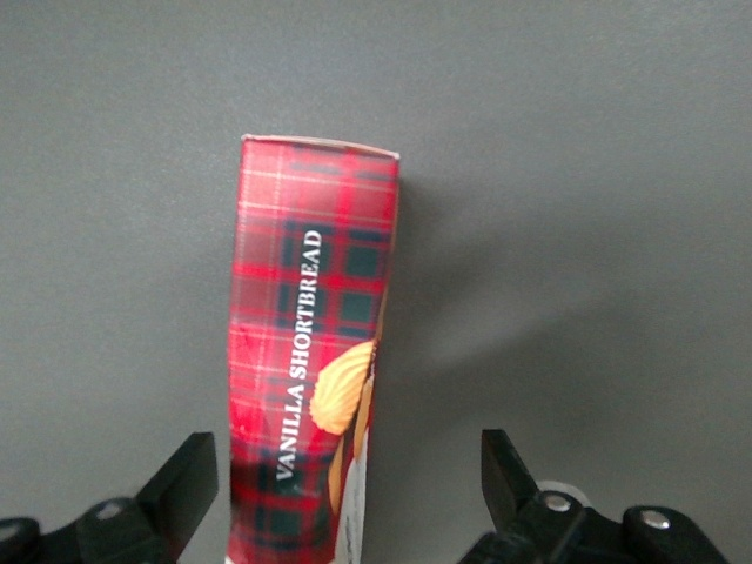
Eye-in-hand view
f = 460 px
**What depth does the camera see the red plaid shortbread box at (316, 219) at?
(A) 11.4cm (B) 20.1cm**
A

